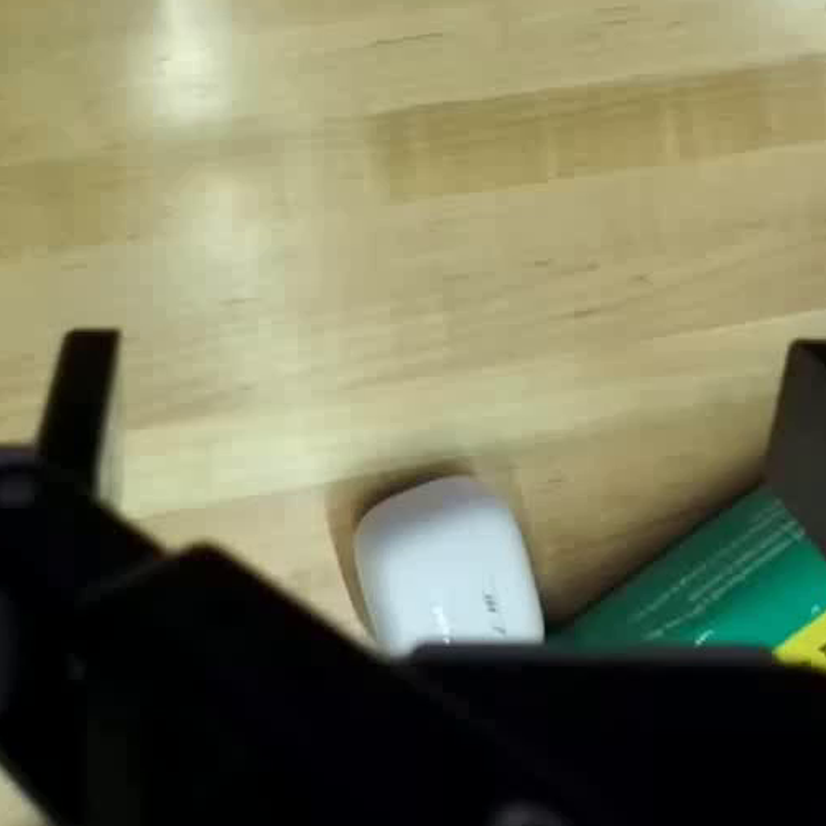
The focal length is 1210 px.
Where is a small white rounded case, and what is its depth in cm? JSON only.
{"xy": [446, 565], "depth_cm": 33.2}
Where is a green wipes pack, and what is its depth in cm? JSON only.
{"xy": [709, 580], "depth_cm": 34.5}
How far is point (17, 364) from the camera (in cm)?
32.8
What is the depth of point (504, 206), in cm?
34.8
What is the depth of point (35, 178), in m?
0.320
